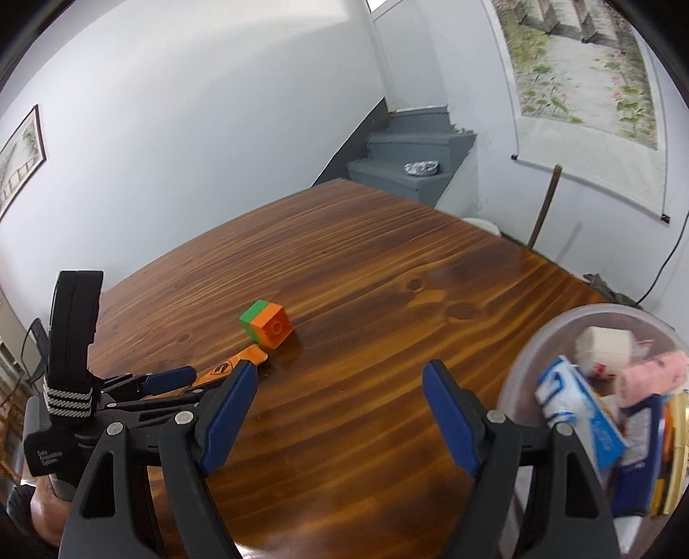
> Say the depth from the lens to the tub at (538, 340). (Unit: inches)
Approximately 5.4 inches.
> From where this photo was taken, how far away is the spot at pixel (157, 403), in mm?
Approximately 117 millimetres.
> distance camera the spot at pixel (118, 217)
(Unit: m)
Approximately 1.323 metres.
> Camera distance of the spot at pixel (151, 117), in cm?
Approximately 110.3 centimetres.
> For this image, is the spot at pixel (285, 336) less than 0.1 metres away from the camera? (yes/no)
No.
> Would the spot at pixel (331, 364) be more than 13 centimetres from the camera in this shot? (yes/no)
Yes.
